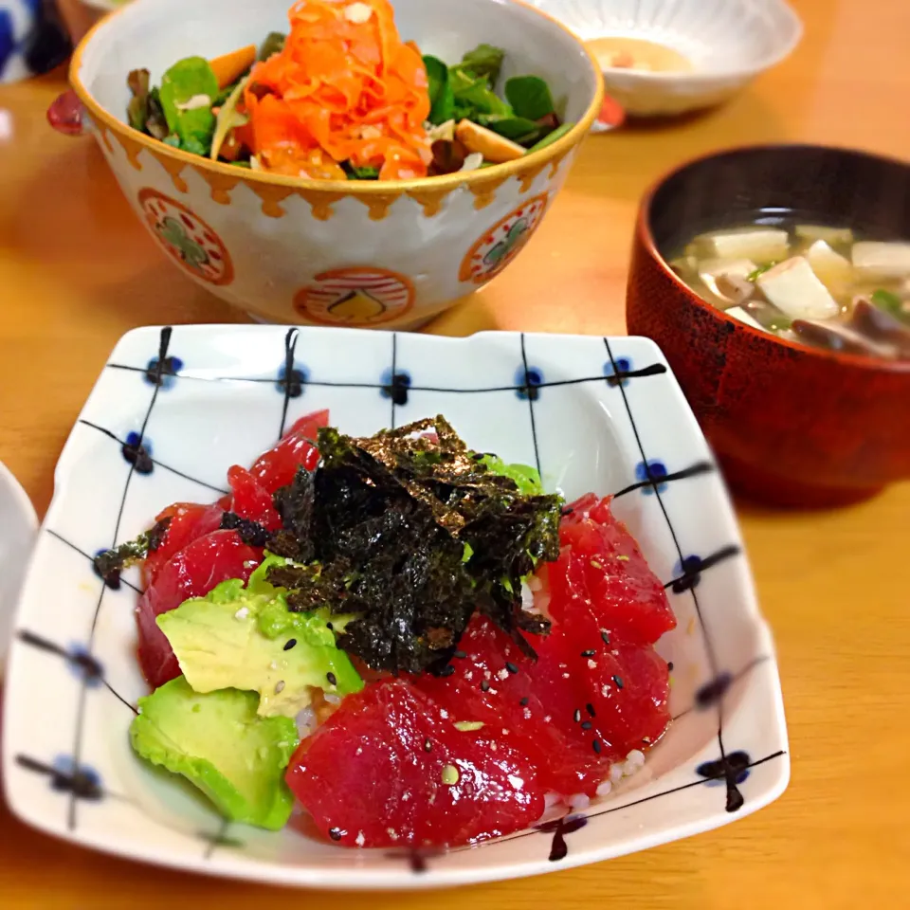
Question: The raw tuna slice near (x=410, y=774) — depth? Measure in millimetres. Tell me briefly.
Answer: It's 287 mm away.

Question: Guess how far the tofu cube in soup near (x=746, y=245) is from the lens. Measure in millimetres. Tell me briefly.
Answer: 382 mm from the camera.

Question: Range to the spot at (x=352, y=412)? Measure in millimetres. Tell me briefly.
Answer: The camera is 374 mm from the spot at (x=352, y=412).

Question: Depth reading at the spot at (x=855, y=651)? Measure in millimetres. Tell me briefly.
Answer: 346 mm, roughly.

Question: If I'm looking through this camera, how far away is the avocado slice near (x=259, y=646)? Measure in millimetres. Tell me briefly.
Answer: It's roughly 308 mm from the lens.

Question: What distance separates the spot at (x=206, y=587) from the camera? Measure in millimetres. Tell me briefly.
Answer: Its depth is about 322 mm.

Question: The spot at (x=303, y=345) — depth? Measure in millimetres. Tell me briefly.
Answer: Roughly 368 mm.

